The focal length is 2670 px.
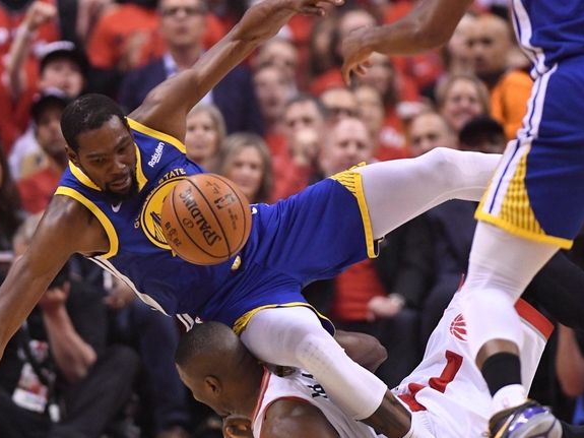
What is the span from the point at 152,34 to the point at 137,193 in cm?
942

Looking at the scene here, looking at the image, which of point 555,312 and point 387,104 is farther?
point 387,104

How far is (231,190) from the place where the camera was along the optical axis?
33.9ft

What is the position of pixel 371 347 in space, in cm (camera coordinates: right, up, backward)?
(34, -55, -1136)

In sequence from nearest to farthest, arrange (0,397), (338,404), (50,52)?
(338,404) → (0,397) → (50,52)

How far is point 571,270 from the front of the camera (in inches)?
414

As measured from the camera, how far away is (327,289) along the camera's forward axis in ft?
51.7

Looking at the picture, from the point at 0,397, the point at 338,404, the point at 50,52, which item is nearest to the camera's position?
the point at 338,404

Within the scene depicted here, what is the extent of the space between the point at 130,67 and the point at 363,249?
8935 millimetres

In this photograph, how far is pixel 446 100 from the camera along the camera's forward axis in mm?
18569

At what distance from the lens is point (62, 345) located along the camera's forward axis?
14642 millimetres

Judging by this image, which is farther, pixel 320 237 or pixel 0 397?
pixel 0 397

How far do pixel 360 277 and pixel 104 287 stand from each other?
159 centimetres

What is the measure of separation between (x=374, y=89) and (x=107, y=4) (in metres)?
2.30

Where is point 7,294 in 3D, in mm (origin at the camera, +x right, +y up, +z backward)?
(-1114, -294, -10439)

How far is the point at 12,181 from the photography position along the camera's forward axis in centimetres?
1573

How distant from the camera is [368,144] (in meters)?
16.8

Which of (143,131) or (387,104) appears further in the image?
(387,104)

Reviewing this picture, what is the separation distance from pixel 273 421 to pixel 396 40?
155cm

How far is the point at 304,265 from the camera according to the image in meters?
11.2

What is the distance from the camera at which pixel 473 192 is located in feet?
34.8

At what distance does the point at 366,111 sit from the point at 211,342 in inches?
352

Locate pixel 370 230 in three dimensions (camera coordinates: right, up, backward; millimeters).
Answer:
(324, -46, -11057)
